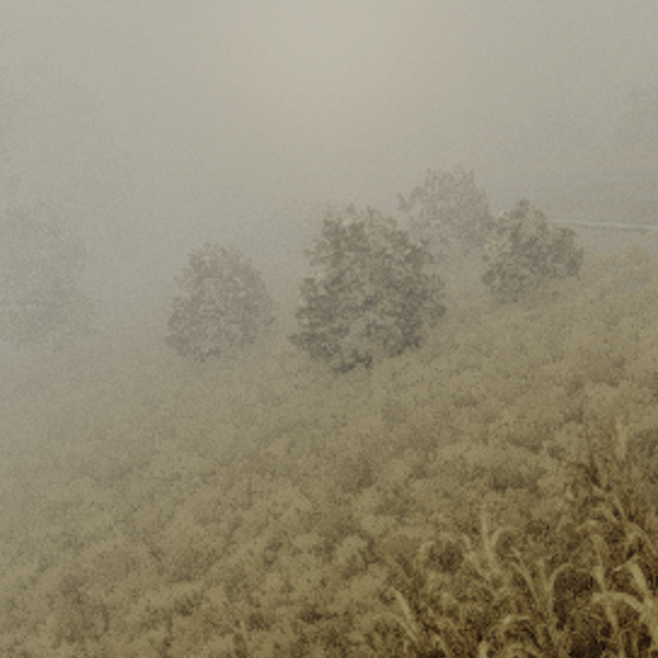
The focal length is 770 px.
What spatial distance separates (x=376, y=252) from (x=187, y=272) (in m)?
9.61

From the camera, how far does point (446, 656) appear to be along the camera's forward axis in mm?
6141

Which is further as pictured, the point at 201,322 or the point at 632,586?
the point at 201,322

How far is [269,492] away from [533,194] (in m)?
29.6

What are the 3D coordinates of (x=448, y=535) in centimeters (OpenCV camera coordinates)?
(126, 213, 796)

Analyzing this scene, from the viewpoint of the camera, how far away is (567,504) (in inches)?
321

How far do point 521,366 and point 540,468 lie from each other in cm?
456

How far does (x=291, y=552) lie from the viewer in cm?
1092

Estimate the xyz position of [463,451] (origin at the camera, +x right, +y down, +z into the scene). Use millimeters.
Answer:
(2114, 1878, 11864)

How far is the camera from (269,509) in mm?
12855

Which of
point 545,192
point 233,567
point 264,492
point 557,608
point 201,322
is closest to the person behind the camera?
point 557,608

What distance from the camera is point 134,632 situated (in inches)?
405

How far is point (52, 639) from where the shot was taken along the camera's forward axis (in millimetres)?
10586

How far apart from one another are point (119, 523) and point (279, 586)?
5.08 m

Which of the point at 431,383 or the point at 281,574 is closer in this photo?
the point at 281,574

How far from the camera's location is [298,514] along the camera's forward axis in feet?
40.1

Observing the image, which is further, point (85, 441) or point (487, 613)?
point (85, 441)

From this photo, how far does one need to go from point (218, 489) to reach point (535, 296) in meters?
9.29

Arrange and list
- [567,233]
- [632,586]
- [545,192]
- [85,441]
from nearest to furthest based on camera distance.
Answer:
1. [632,586]
2. [567,233]
3. [85,441]
4. [545,192]
